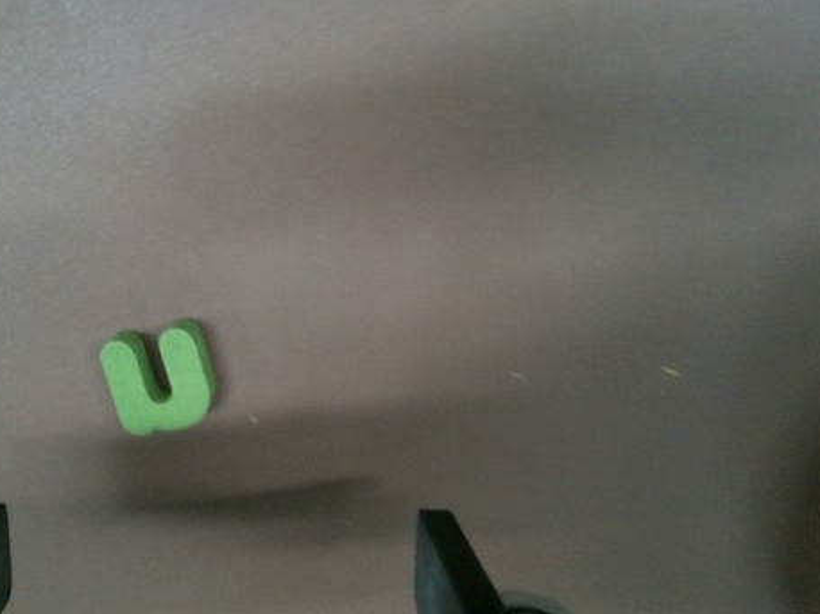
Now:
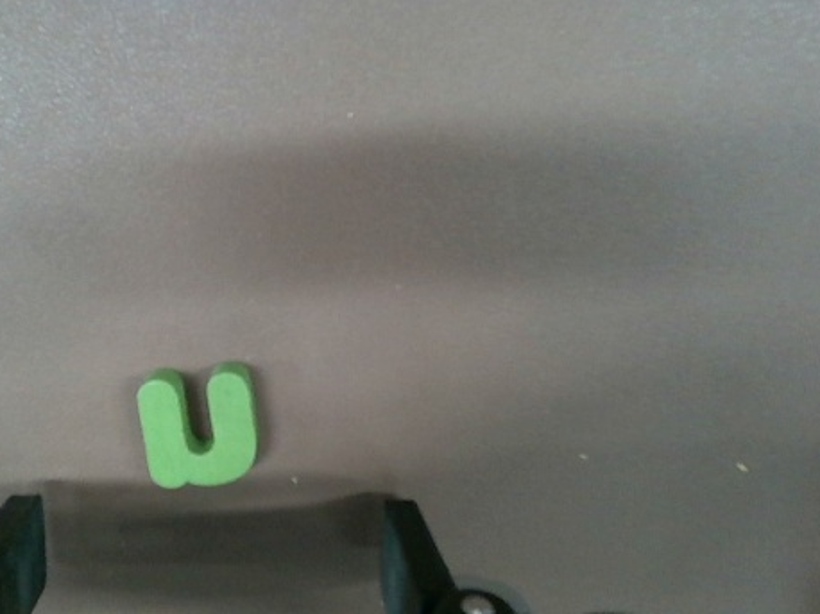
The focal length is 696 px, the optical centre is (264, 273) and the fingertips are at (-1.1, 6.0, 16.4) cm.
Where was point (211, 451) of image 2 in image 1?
[171, 400]
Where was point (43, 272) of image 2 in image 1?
[11, 256]
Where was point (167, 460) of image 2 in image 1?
[134, 411]
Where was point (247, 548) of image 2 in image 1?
[220, 483]
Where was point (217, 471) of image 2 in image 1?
[178, 417]
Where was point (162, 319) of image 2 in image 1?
[117, 286]
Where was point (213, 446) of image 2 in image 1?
[172, 395]
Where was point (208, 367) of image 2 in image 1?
[162, 326]
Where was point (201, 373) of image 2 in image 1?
[156, 331]
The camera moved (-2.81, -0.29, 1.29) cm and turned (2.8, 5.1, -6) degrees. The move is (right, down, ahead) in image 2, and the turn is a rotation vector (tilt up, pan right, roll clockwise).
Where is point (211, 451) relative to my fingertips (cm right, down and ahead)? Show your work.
Same point in image 1: (171, 400)
Lens distortion: small
With the camera's turn undone = (171, 400) rotated by (-2.8, -5.1, 6) degrees = (91, 424)
Parallax in x = 91 − 211 = -120 px
Pixels from centre = 91 − 264 = -173 px
Depth = (focal length × move right − pixels from centre × move ahead) / parallax = (696 × (-2.81) − (-173) × 1.29) / (-120) = (-1955.76 − (-223.17)) / (-120) = -1732.59 / (-120) = 14.4 cm
Right of the camera = (x − centre x) × depth / focal length = (211 − 264) × 14.4 / 696 = -1.1 cm
Down from the camera = (y − centre y) × depth / focal length = (451 − 273) × 14.4 / 696 = 3.7 cm
From the fingertips = (right, down, depth) − fingertips = (-1.1, 3.7, 14.4) − (-1.1, 6.0, 16.4) = (0.0, -2.3, -2.0) cm
Between the fingers? no
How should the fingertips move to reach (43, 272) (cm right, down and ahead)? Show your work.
Same point in image 1: (11, 256)
Lens distortion: small
With the camera's turn undone = (11, 256) rotated by (-2.8, -5.1, 6) degrees = (-60, 259)
Parallax in x = -60 − 43 = -103 px
Pixels from centre = -60 − 264 = -324 px
Depth = (focal length × move right − pixels from centre × move ahead) / parallax = (696 × (-2.81) − (-324) × 1.29) / (-103) = (-1955.76 − (-417.96)) / (-103) = -1537.8 / (-103) = 14.9 cm
Right of the camera = (x − centre x) × depth / focal length = (43 − 264) × 14.9 / 696 = -4.7 cm
Down from the camera = (y − centre y) × depth / focal length = (272 − 273) × 14.9 / 696 = 0.0 cm
From the fingertips = (right, down, depth) − fingertips = (-4.7, 0.0, 14.9) − (-1.1, 6.0, 16.4) = (-3.6, -6.0, -1.5) cm
Between the fingers? no
